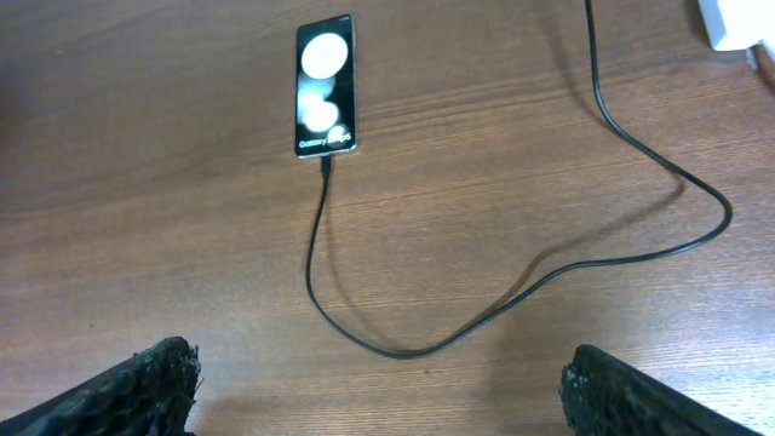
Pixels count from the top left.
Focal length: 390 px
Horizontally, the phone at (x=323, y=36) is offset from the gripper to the left.
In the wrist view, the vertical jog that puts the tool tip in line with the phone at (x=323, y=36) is 73 millimeters up.
